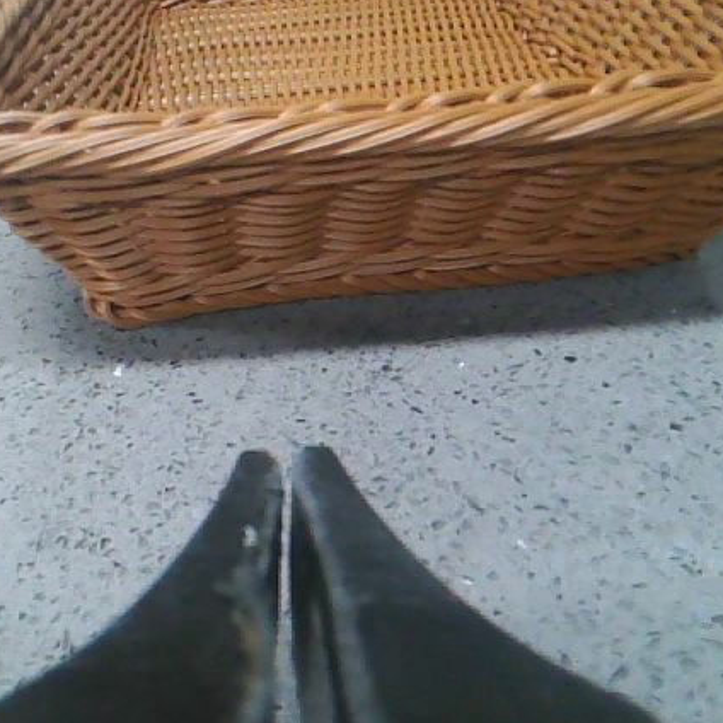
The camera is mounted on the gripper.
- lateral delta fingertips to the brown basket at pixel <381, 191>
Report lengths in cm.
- Maybe 2.5 cm right.
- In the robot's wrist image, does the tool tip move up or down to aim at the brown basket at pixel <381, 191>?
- Up in the wrist-cam view.
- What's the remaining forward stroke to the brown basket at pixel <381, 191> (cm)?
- It's 9.4 cm.
